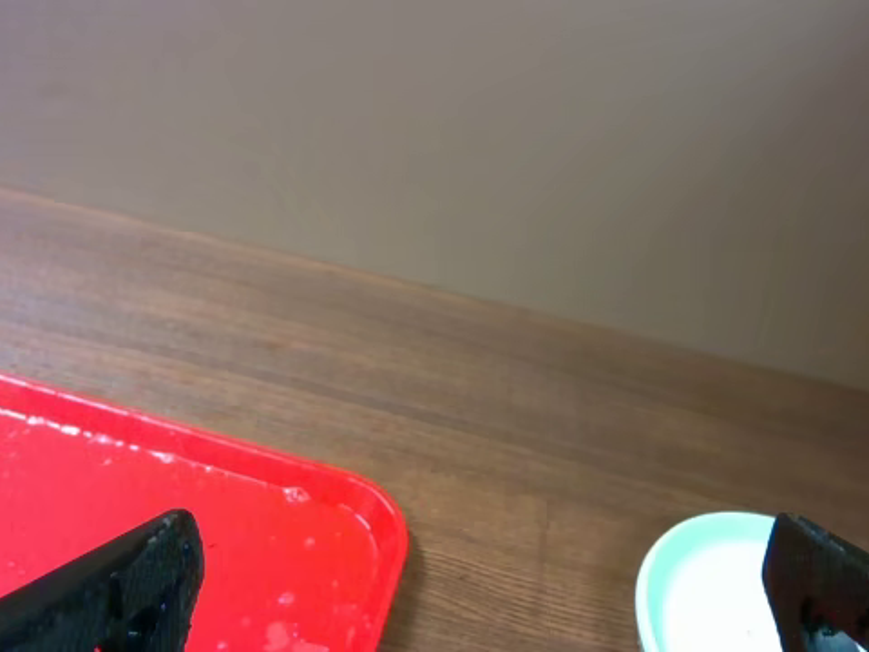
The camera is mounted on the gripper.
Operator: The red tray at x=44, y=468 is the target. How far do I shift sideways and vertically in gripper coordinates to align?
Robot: left by 23.3cm, then down by 12.5cm
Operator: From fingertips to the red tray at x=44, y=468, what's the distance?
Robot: approx 31.6cm
